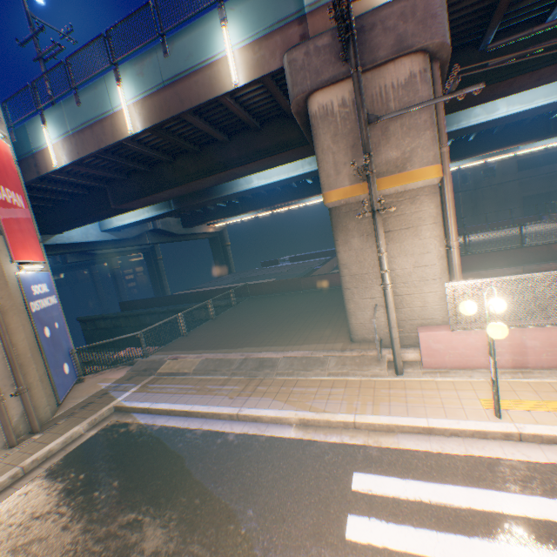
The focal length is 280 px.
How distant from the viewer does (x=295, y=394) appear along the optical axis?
7168 millimetres

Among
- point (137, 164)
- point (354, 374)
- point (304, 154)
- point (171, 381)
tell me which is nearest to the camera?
point (354, 374)

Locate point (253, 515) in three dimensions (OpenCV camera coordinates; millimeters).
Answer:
(-392, 3752, 4406)

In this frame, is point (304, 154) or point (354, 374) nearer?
point (354, 374)

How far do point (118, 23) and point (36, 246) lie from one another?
8961mm

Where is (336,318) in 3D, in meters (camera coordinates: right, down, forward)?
(2.51, 1.72, 12.09)

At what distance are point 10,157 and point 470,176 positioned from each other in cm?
5255

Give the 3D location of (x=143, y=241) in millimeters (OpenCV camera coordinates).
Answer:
(-15292, -4179, 31469)

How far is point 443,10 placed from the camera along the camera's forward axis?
681 centimetres

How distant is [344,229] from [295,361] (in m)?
4.38

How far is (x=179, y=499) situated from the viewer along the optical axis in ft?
16.3

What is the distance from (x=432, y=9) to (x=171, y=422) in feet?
40.3

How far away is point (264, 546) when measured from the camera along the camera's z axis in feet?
12.9

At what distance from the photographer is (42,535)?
15.7 feet

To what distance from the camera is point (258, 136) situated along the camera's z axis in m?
13.2

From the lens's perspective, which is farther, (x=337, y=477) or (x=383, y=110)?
(x=383, y=110)

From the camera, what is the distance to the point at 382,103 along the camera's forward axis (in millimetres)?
7543

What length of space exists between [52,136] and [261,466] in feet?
54.2

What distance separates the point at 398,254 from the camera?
8.20 meters

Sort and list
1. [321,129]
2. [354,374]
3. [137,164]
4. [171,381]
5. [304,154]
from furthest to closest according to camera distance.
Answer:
[137,164] > [304,154] > [171,381] > [321,129] > [354,374]

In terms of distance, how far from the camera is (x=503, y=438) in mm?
4840

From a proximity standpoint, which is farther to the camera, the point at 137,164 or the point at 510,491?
the point at 137,164

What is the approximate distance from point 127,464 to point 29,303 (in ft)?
19.9
